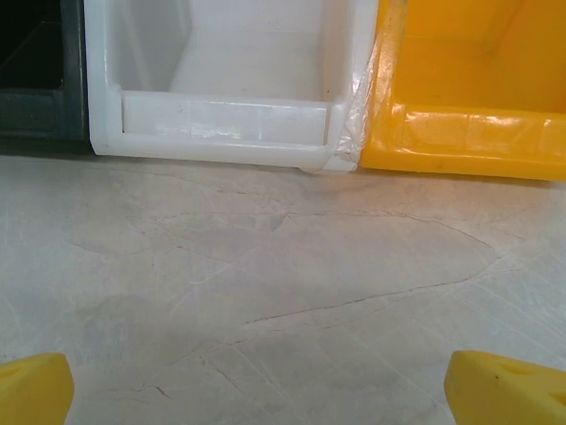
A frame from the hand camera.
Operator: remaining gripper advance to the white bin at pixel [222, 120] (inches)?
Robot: About 4 in
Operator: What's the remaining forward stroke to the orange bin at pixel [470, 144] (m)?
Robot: About 0.09 m
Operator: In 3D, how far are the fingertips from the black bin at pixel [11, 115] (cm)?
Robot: About 16 cm
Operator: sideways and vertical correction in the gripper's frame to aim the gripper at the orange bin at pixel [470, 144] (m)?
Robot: Right by 0.09 m, up by 0.04 m
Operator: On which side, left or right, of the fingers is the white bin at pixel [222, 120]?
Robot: Left
